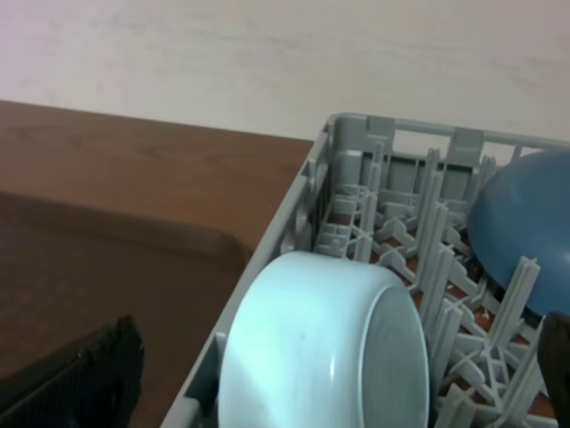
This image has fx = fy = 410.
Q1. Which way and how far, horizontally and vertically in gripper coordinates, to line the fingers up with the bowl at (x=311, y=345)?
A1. Shift 0.7 cm to the left and 3.7 cm down.

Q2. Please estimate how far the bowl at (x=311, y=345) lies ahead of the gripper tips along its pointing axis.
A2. Close to 4.0 cm.

